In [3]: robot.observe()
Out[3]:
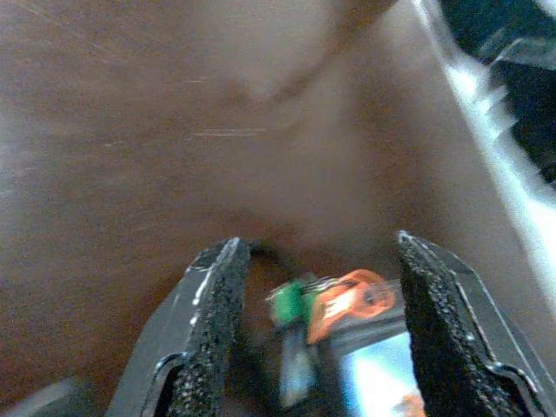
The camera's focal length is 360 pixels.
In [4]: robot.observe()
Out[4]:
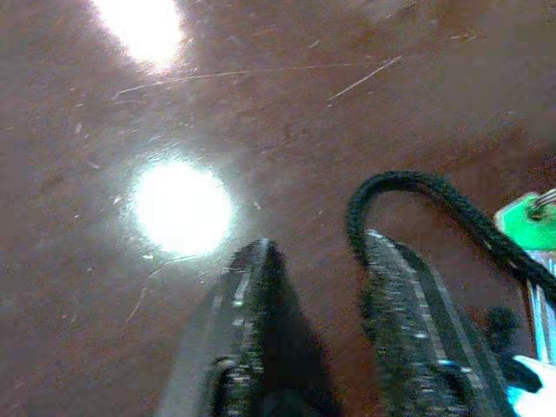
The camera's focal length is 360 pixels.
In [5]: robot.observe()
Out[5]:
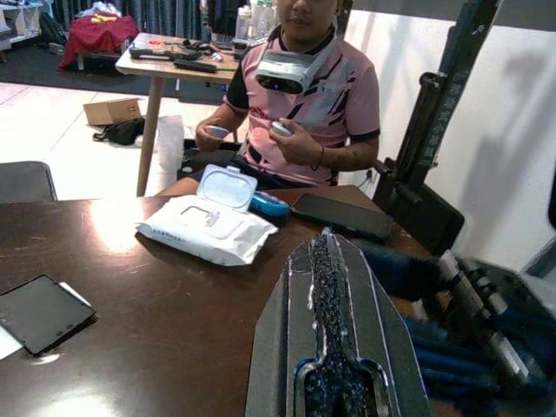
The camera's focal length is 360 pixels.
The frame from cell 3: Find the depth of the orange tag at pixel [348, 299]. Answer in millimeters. 141 millimetres
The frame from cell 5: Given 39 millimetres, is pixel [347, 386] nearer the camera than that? no
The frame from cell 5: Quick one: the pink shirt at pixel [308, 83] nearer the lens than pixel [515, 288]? no
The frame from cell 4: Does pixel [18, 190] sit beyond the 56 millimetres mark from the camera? yes
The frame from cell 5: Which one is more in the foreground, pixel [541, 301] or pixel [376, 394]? pixel [376, 394]
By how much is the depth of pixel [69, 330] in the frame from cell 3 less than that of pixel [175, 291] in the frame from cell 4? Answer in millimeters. 24 millimetres
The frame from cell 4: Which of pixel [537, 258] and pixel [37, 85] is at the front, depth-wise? pixel [537, 258]
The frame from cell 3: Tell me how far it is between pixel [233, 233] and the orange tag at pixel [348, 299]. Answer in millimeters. 54 millimetres
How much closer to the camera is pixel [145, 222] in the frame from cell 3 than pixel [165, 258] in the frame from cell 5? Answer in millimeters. 311 millimetres
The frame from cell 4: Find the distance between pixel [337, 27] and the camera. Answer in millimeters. 158 millimetres
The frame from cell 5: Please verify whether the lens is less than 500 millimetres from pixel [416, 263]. yes
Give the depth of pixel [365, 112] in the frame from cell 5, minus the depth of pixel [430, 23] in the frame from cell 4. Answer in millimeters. 766 millimetres
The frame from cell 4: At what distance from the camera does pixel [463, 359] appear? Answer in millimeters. 65 millimetres
